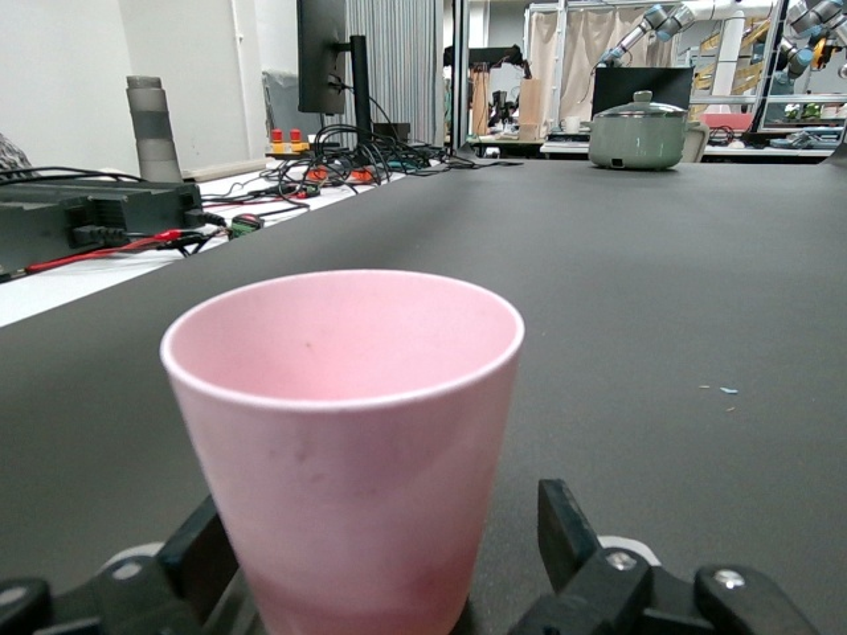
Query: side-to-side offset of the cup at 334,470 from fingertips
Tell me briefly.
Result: Close to 4 millimetres left.
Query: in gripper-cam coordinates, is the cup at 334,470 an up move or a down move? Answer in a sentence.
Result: It's up.
